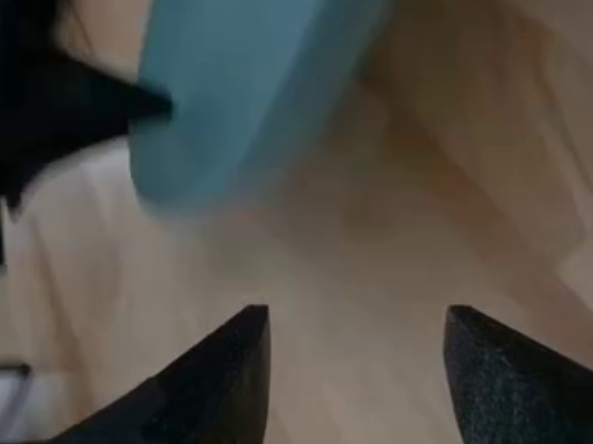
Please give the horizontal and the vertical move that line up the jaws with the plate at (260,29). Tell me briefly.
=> 3.3 cm to the left and 5.2 cm up.
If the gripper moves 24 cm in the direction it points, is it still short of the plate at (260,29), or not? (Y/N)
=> N
